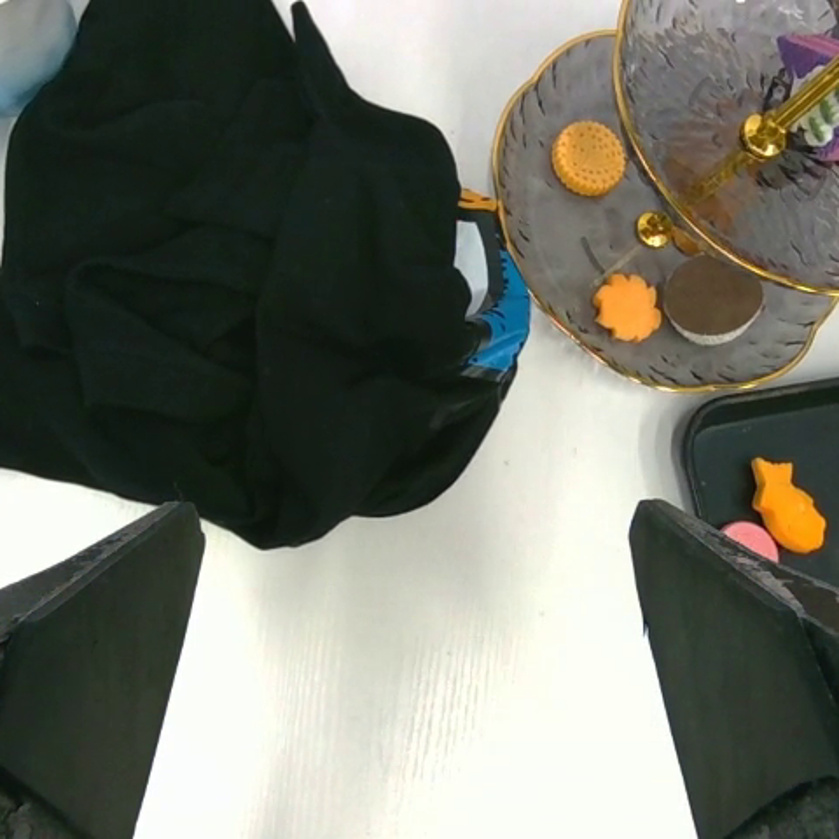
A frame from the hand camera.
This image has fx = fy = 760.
**Question:** Say the round cookie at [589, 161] is blown leftward. Does it drift toward the middle or the edge of the image?
**Answer:** the middle

**Question:** Suppose the picture is rotated 270 degrees counterclockwise. Is the round cookie then in the bottom or top half?
**Answer:** bottom

